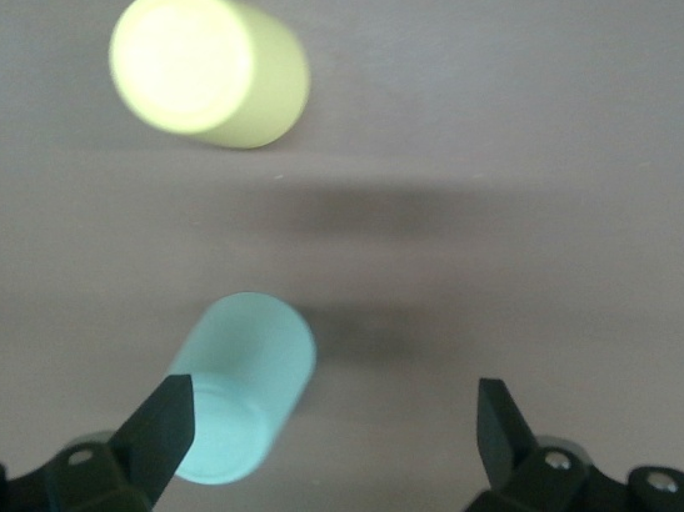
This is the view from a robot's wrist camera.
(1) If the mint cup at (244, 381) is the target, is a rightward correction in the camera view the wrong move?
Solution: yes
(2) If this photo were flipped horizontally, would the yellow cup at (206, 65) appear on the left or right side of the gripper?
Solution: right
